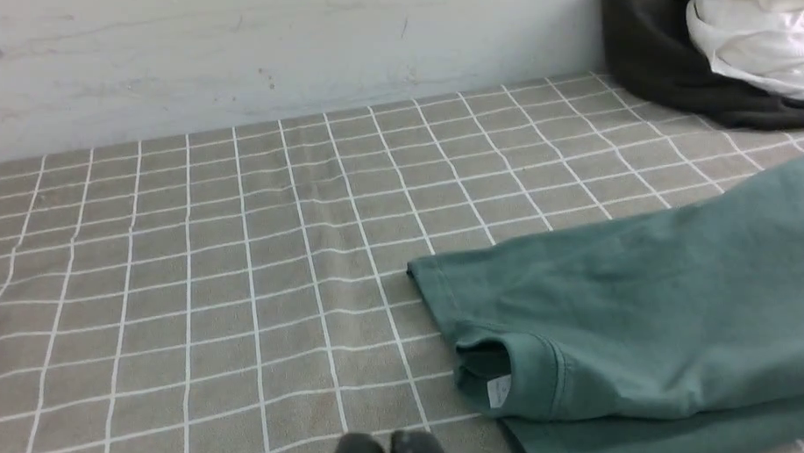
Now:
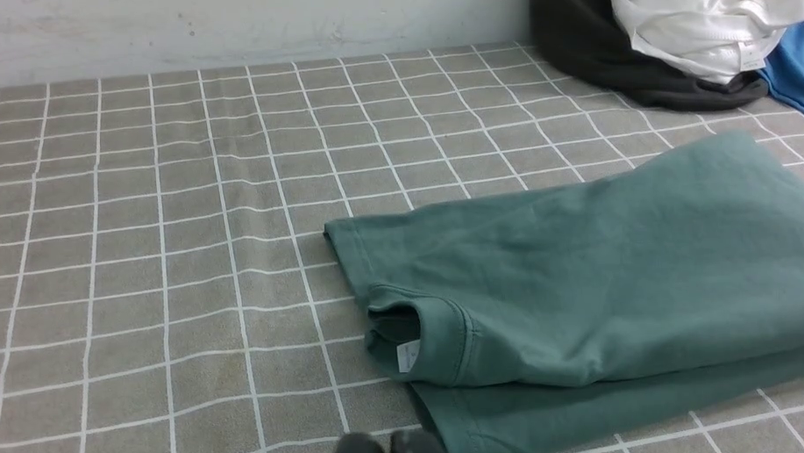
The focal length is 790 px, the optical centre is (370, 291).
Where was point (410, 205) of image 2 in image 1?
[492, 240]
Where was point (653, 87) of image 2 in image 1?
[736, 108]
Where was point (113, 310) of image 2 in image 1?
[209, 354]
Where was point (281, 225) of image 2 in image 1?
[365, 265]
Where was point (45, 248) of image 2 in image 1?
[143, 297]
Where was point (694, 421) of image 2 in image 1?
[803, 451]
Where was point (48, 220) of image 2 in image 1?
[145, 271]
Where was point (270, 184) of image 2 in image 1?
[352, 226]
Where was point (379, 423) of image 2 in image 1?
out of view
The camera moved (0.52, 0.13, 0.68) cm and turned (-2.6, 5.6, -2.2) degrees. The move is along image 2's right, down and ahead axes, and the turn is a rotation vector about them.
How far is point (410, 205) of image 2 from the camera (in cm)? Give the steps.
In image 1: (492, 240)
Lens distortion: small
With the camera's turn undone = (492, 240) rotated by (2.6, -5.6, 2.2) degrees = (417, 208)
Parallax in x = 417 - 410 = 7 px, too small to triangulate
Estimated depth: about 61.2 cm
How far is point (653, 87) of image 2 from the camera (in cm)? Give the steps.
In image 1: (736, 108)
Lens distortion: small
With the camera's turn undone = (736, 108) rotated by (2.6, -5.6, 2.2) degrees = (657, 90)
Parallax in x = 657 - 653 = 4 px, too small to triangulate
Estimated depth: about 72.7 cm
